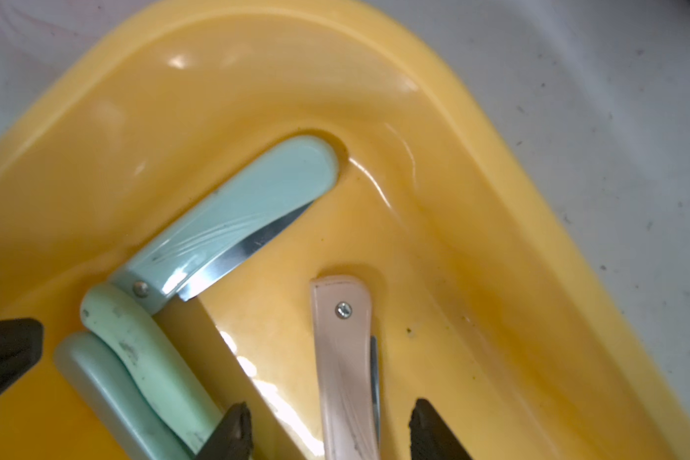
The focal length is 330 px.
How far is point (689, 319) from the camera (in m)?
0.115
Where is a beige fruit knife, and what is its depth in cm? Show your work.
Location: (341, 304)
Opposite edges: (321, 409), (373, 404)
Size in the image = √((373 - 321)² + (409 - 404)²) = 52 px
Actual size ≈ 1.9 cm
Depth = focal length × actual size / size in the image = 330 × 1.9 / 52 = 12.1 cm
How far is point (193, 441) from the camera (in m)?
0.117
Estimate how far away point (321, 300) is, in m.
0.116
